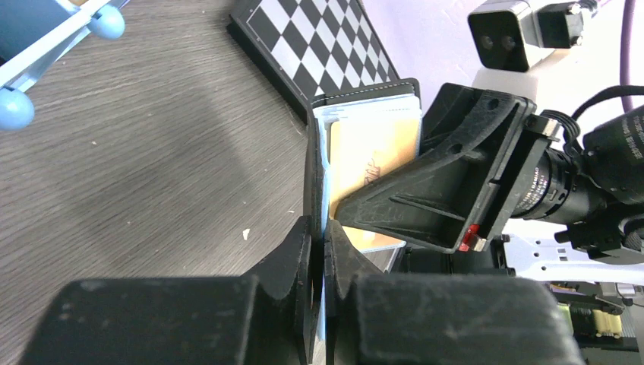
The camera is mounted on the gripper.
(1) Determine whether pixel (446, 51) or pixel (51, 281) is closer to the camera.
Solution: pixel (51, 281)
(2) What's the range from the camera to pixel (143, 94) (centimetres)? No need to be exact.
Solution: 23 cm
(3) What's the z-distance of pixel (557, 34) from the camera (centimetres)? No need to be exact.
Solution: 18 cm
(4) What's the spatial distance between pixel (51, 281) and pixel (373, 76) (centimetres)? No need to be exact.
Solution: 49 cm
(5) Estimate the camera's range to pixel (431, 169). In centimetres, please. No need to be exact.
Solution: 19 cm
